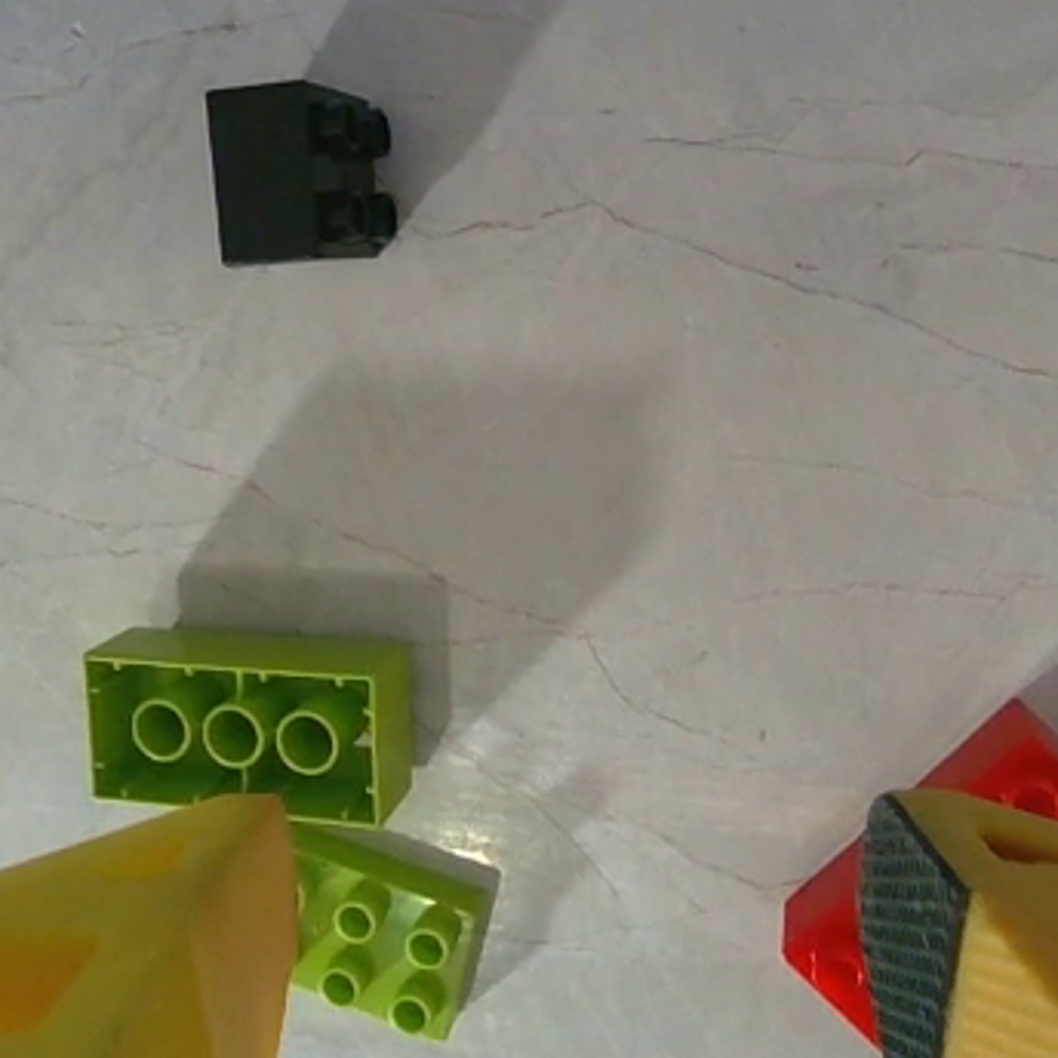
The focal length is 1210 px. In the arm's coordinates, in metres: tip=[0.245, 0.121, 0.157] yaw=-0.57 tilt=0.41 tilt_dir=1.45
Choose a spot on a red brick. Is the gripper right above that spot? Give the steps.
Red brick: at (1013, 758)
Spot straight below the gripper: (716, 518)
Error right in the image ~ 0.053 m
Error up in the image ~ -0.038 m
Image right, in the arm's axes = (cos(yaw), sin(yaw)) = (cos(-0.57), sin(-0.57)) = (0.842, -0.540)
Image up, in the arm's axes = (-sin(yaw), cos(yaw)) = (0.540, 0.842)
Move = error right * image right + error up * image up = 0.053 * (0.842, -0.540) + (-0.038) * (0.540, 0.842) = (0.024, -0.061) m
New position = tip + move = (0.245, 0.121) + (0.024, -0.061) = (0.269, 0.060) m
Distance to move = sqrt(0.024**2 + (-0.061)**2) = 0.066 m
Lined up (within 0.02 m)? 0.066 >= 0.02, so no
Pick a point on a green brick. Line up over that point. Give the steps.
Green brick: at (250, 724)
Spot straight below the gripper: (716, 518)
Error right in the image ~ -0.094 m
Error up in the image ~ -0.044 m
Image right, in the arm's axes = (cos(yaw), sin(yaw)) = (cos(-0.57), sin(-0.57)) = (0.842, -0.540)
Image up, in the arm's axes = (-sin(yaw), cos(yaw)) = (0.540, 0.842)
Move = error right * image right + error up * image up = -0.094 * (0.842, -0.540) + (-0.044) * (0.540, 0.842) = (-0.103, 0.014) m
New position = tip + move = (0.245, 0.121) + (-0.103, 0.014) = (0.142, 0.135) m
Distance to move = sqrt((-0.103)**2 + 0.014**2) = 0.104 m
Lined up before moving (within 0.02 m)? 0.104 >= 0.02, so no
